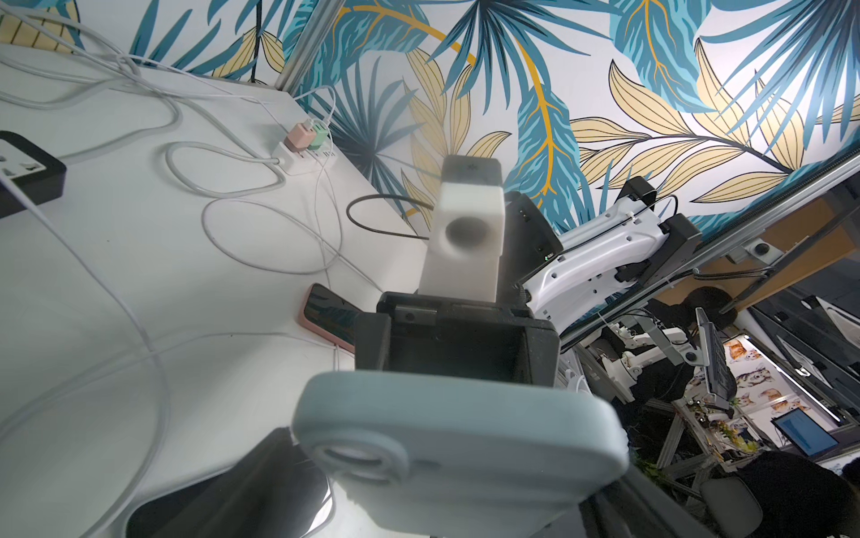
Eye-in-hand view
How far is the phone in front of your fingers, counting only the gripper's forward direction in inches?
11.3 in
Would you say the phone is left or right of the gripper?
left
